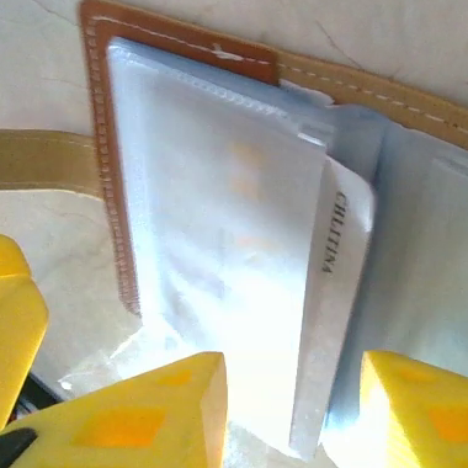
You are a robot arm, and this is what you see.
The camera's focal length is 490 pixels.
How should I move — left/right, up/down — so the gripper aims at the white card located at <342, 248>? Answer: 0.9cm to the right, 2.4cm up
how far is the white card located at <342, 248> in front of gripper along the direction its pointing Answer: 0.8cm
